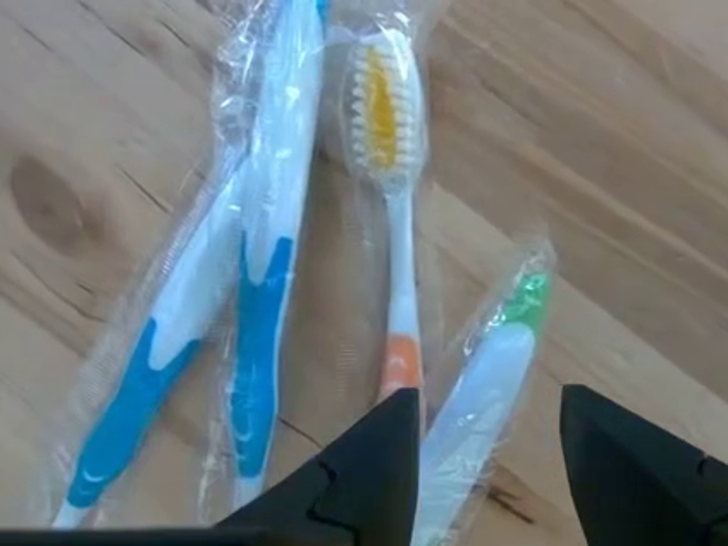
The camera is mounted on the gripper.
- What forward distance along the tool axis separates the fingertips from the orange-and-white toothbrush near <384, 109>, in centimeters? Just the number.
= 3.4
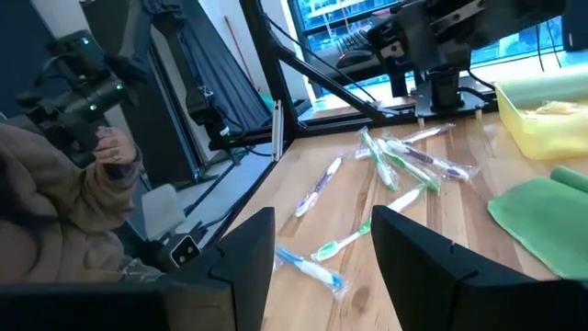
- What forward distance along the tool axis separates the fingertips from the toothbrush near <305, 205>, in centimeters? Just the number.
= 33.6
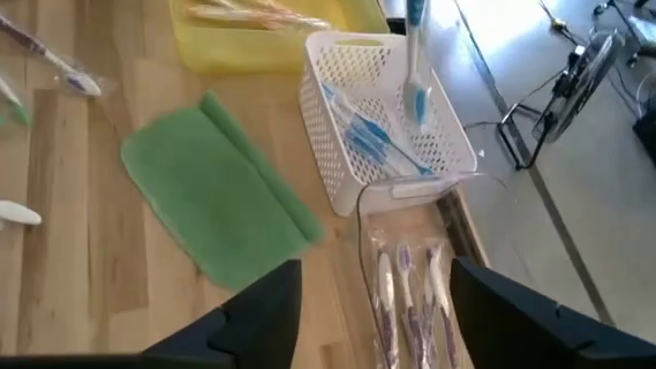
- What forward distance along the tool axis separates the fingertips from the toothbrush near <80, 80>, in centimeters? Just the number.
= 28.5
